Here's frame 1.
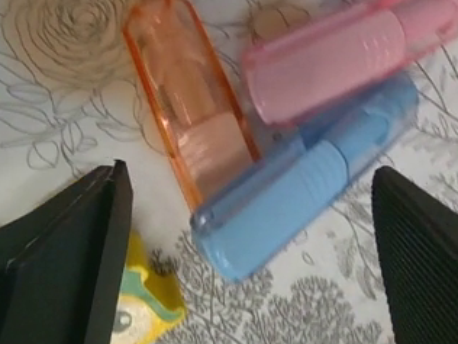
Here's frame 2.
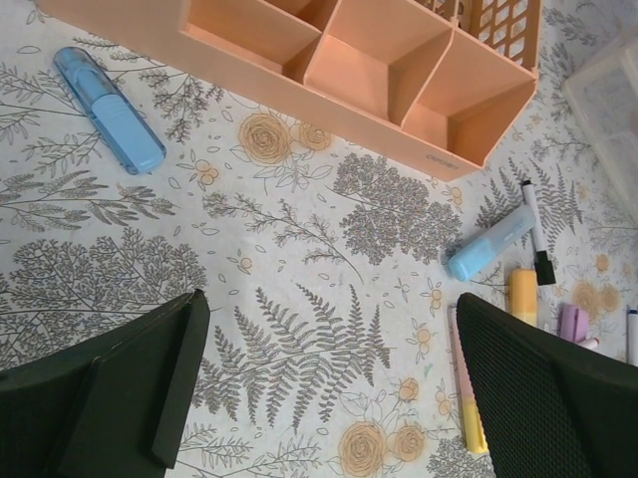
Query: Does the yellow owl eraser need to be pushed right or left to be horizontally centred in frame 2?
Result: left
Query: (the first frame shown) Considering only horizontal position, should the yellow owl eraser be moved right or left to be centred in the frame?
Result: right
